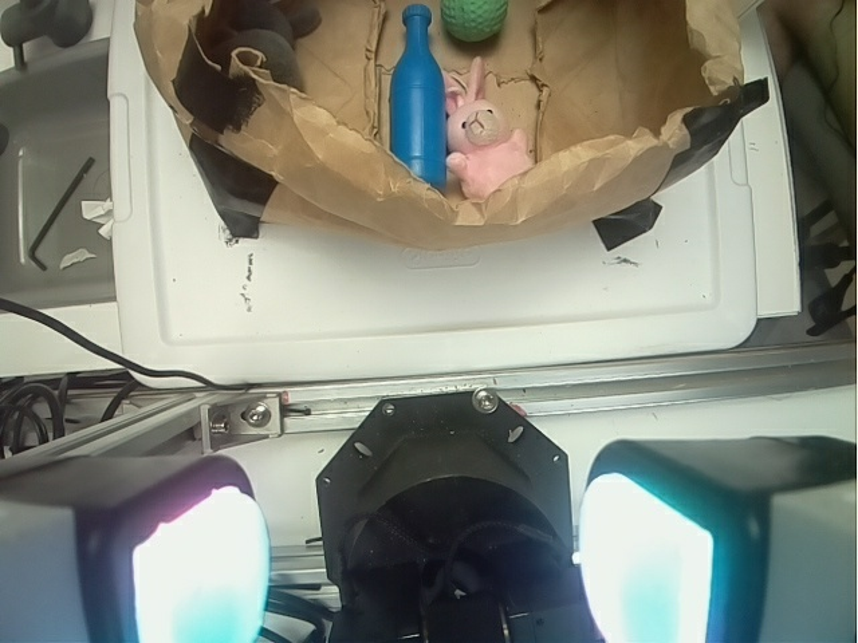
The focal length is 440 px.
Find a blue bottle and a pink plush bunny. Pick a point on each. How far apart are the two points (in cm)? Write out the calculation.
Blue bottle: pixel (418, 119), depth ~ 25.6 cm
Pink plush bunny: pixel (487, 153), depth ~ 26.0 cm
Offset in the image plane ~ 4.4 cm
Depth offset = 26.0 - 25.6 = 0.4 cm
Straight-line distance = sqrt(offset in the image plane**2 + depth offset**2) = sqrt(4.4**2 + 0.4**2) = 4.4 cm
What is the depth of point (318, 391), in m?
0.295
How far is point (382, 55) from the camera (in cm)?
28.3
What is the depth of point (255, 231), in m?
0.292
